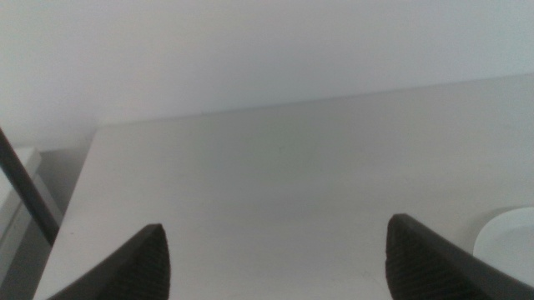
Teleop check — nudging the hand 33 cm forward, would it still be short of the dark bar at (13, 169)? no
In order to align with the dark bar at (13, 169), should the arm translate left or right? left
